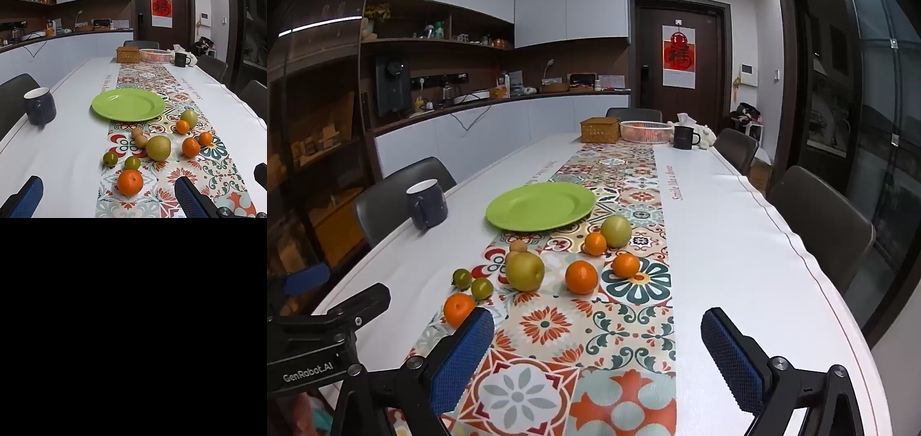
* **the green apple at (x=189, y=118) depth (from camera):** 15 inches
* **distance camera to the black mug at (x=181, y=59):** 42 inches
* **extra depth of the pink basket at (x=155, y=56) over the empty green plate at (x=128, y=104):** 24 inches
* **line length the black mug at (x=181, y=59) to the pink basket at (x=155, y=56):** 7 inches
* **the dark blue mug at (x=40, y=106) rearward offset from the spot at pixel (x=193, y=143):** 2 inches
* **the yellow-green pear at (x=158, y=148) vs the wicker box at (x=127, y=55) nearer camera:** the yellow-green pear
